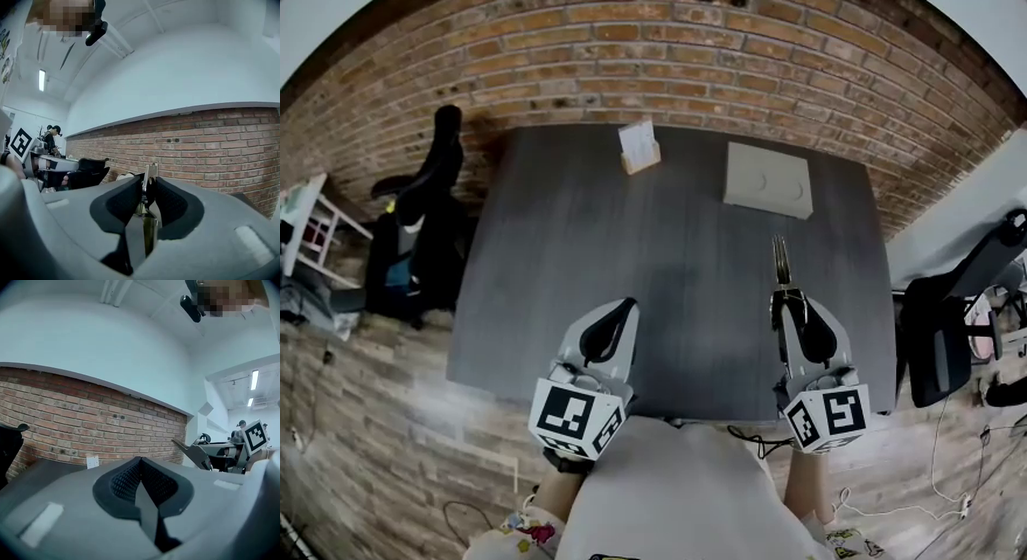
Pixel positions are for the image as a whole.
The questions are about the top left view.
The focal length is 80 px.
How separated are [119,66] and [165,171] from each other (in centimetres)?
175.0

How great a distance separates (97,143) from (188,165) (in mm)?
1375

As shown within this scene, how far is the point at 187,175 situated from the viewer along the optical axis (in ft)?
1.837

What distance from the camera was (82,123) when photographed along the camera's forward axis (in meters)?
1.602

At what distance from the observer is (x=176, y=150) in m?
0.639

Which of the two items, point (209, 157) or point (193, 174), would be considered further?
point (193, 174)

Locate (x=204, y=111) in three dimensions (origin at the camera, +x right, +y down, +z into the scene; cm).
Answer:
(51.8, -22.9, 53.5)

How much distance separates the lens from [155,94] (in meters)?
0.671

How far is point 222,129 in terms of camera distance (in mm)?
444

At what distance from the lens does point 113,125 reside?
1145 mm

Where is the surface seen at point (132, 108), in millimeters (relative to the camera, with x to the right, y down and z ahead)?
(-77, -315, 799)

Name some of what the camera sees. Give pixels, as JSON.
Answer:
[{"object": "clip", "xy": [149, 174]}]

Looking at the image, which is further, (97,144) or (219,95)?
(97,144)

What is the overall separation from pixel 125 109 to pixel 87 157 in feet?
4.350

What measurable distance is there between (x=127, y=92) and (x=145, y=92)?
10.80 inches

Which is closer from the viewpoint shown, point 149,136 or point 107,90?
point 149,136

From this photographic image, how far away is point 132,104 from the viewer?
0.808 meters

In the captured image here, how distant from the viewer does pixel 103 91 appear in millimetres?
1260
